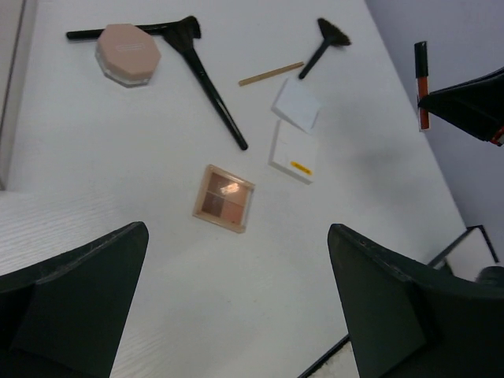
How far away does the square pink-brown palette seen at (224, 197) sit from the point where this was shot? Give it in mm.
379
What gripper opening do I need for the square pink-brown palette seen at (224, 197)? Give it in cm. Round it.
7
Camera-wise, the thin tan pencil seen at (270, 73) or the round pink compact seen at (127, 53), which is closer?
round pink compact
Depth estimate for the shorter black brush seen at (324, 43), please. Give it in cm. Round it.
57
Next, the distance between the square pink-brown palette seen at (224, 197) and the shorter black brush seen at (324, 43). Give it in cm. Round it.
38
